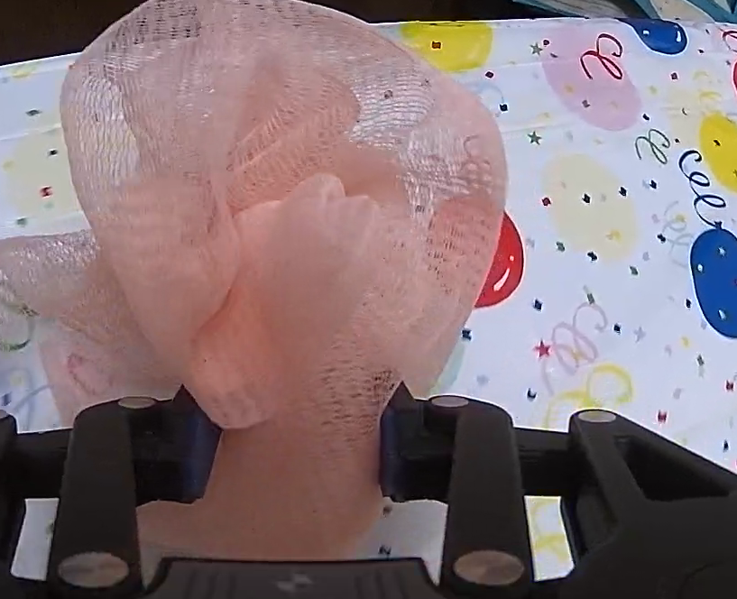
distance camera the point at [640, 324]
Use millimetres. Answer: 228mm
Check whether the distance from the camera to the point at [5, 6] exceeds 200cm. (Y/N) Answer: N
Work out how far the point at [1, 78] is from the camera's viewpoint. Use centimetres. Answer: 22.3cm
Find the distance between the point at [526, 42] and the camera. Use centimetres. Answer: 27.0cm
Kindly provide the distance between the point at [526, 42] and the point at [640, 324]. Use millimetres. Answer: 128mm
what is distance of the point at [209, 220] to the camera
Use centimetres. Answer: 11.4cm
